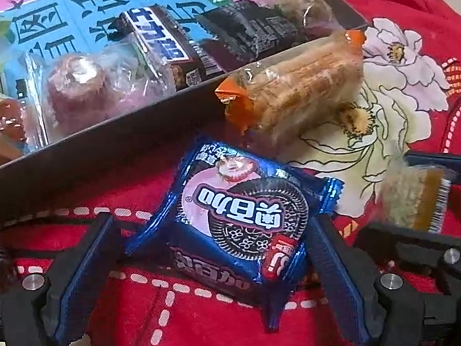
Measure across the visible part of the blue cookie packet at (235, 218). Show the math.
True span ≈ 5.9 cm
Edge pixels: (202, 283), (266, 158)
Apparent span = √((266 - 202)² + (283 - 158)²) = 140 px
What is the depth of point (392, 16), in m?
0.28
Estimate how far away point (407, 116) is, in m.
0.19
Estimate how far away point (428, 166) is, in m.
0.14
